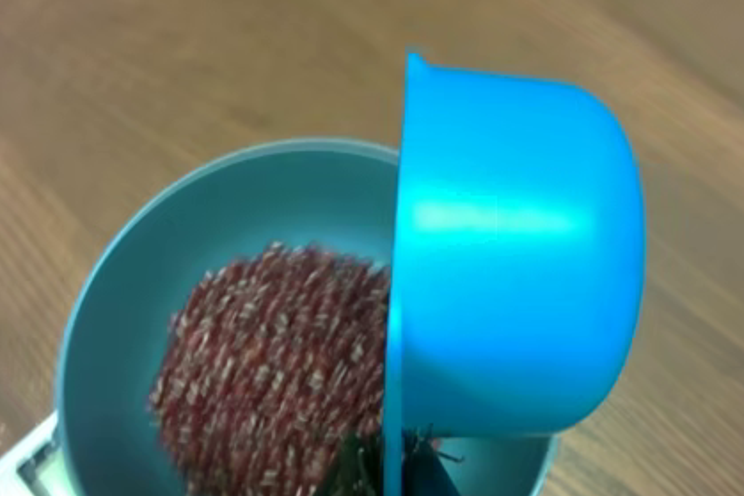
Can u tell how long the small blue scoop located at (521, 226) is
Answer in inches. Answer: approx. 2.8 in
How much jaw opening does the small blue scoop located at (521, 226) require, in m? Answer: approx. 0.045 m
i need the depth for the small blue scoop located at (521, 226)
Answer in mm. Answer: approx. 97 mm
